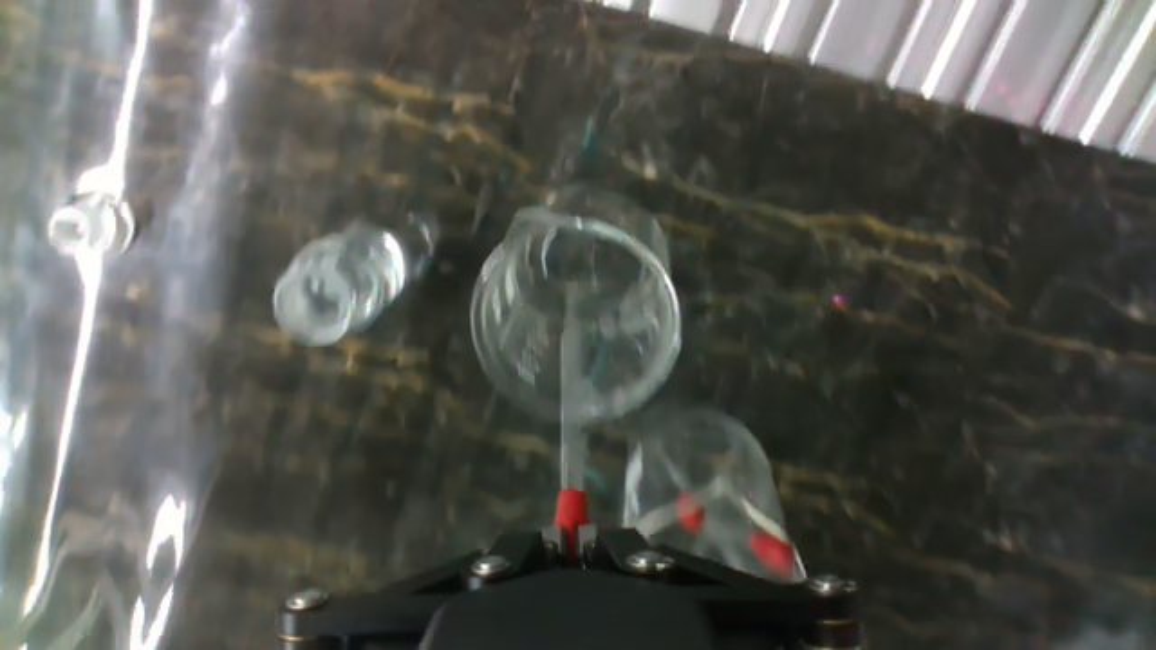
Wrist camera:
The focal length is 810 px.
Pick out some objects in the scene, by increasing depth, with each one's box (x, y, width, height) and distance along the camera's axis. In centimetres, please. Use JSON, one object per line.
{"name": "clear glass beaker", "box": [273, 215, 164, 132], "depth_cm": 36.6}
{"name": "small clear glass bottle", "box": [47, 191, 88, 65], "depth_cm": 42.6}
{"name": "clear glass beaker", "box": [623, 408, 183, 173], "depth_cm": 43.1}

